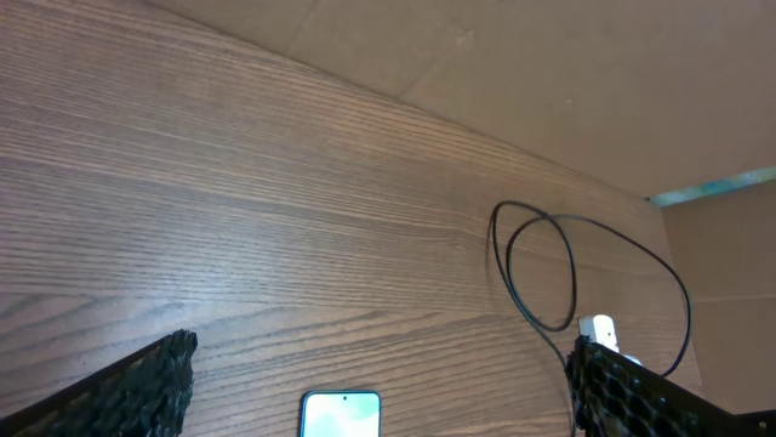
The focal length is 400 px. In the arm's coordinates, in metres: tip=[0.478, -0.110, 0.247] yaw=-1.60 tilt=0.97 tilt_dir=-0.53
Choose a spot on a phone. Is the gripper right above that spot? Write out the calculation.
Phone: at (341, 413)
Spot straight below the gripper: (189, 359)
Error right in the image ≈ 0.125 m
Error up in the image ≈ -0.041 m
Image right, in the arm's axes = (cos(yaw), sin(yaw)) = (cos(-1.60), sin(-1.60)) = (-0.029, -1.000)
Image up, in the arm's axes = (-sin(yaw), cos(yaw)) = (1.000, -0.029)
Move = error right × image right + error up × image up = 0.125 × (-0.029, -1.000) + (-0.041) × (1.000, -0.029) = (-0.045, -0.124) m
New position = tip + move = (0.478, -0.110) + (-0.045, -0.124) = (0.433, -0.234) m
Distance to move = √((-0.045)² + (-0.124)²) = 0.132 m
Lined up (within 0.02 m)? 0.132 ≥ 0.02, so no
